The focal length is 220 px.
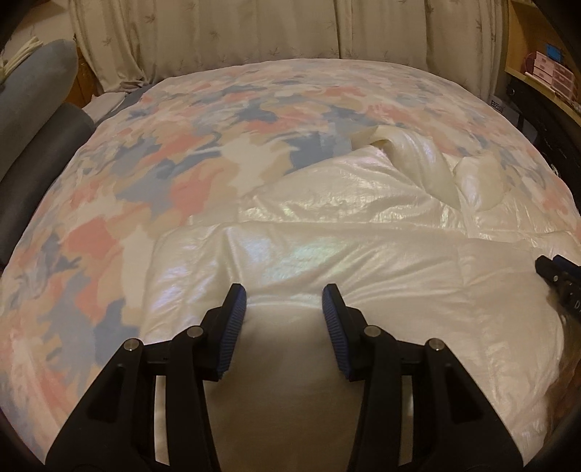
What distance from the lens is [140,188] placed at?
0.298 m

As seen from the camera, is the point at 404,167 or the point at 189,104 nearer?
the point at 404,167

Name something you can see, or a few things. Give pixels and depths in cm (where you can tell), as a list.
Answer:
- jacket (363, 232)
- bed (163, 145): 38.2 cm

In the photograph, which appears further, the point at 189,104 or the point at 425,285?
the point at 189,104

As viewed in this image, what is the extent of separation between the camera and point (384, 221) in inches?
7.69

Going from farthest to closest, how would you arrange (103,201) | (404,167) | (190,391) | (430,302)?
1. (103,201)
2. (404,167)
3. (430,302)
4. (190,391)

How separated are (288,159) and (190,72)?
1.239 meters

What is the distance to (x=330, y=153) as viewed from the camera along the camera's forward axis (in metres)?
0.310

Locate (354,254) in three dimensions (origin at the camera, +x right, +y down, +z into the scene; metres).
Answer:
(0.054, 0.019, 0.174)

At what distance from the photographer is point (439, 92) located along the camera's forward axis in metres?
0.580

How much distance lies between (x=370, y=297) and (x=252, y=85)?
0.685m

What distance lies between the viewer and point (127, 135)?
1.498 feet

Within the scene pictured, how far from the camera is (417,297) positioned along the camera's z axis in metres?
0.150

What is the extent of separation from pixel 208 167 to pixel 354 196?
0.219 metres

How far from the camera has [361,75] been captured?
2.116 ft

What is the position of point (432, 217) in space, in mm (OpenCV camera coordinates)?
(150, -14, 195)

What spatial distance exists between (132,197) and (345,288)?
326 millimetres

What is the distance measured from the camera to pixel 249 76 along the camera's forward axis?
679 millimetres
